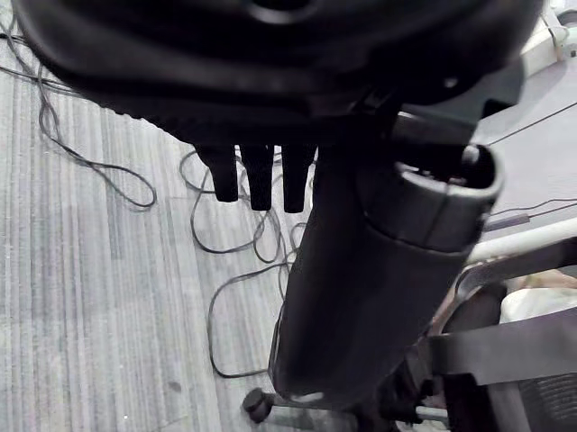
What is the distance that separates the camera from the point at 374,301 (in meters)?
0.08

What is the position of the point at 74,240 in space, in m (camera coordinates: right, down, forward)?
(-0.455, 0.027, 0.549)

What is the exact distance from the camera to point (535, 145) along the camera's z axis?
1.08 m

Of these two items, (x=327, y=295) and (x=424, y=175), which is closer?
(x=424, y=175)

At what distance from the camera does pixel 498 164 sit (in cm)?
6.9

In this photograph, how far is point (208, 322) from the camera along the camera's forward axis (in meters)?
0.68

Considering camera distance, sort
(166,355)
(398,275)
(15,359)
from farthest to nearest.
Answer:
(166,355) → (15,359) → (398,275)

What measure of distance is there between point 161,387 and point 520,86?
0.71 m

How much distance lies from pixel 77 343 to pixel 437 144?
2.197 feet

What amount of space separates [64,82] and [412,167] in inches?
2.75

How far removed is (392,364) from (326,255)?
0.139 feet

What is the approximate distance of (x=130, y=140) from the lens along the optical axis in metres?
0.69

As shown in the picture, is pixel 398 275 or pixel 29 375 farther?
pixel 29 375

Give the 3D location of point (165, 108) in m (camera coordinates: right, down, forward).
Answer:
(-0.028, -0.025, 0.057)

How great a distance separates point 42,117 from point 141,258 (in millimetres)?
364

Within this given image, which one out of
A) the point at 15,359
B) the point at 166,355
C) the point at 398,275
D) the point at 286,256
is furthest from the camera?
the point at 286,256

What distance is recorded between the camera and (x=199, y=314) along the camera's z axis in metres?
0.67

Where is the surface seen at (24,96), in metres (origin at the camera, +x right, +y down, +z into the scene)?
(-0.583, -0.277, 0.565)

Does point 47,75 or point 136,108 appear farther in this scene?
point 47,75

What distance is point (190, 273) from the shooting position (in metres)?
0.69

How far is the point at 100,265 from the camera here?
22.19 inches

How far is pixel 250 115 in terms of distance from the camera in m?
0.06

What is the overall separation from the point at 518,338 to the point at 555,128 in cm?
111.0
